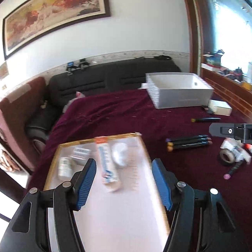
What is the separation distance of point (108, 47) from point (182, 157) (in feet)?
5.260

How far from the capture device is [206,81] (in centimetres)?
114.8

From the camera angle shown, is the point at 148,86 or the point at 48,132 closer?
the point at 148,86

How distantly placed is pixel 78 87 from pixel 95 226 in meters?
1.447

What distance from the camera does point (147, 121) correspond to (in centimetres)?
40.7

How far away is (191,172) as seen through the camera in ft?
0.766

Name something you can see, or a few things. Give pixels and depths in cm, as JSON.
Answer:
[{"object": "tray", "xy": [141, 168], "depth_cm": 26.0}]

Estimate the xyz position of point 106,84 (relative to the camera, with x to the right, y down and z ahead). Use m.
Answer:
(-0.237, -0.498, 1.352)

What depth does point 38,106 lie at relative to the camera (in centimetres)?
119.5

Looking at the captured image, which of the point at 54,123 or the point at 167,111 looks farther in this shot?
the point at 54,123

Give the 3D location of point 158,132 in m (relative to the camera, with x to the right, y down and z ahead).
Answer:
(0.100, 0.020, 0.358)

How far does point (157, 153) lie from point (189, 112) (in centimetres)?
26.7

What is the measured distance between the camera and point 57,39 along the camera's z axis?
1118mm

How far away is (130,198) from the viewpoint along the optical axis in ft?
0.659

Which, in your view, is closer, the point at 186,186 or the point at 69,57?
the point at 186,186

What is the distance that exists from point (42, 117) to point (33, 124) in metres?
0.138

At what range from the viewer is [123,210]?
0.181 metres

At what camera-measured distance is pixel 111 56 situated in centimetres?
141.2
